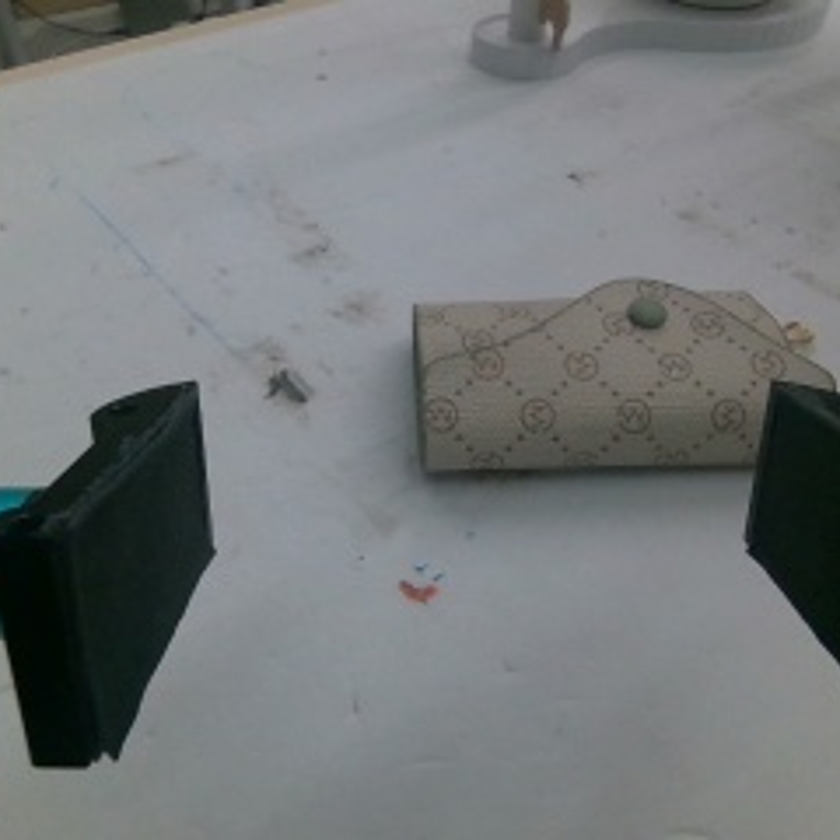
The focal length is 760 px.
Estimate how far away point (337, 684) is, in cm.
16.7
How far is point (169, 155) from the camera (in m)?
0.334
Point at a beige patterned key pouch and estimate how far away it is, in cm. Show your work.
Position in the image: (607, 379)
Endpoints: (414, 377), (824, 370)
Size in pixels = sqrt((824 - 414)**2 + (377 - 370)**2) = 410 px
True size ~ 10.7 cm
Depth = focal length * true size / size in pixels = 760 * 10.7 / 410 = 19.8 cm
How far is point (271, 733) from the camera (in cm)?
15.9
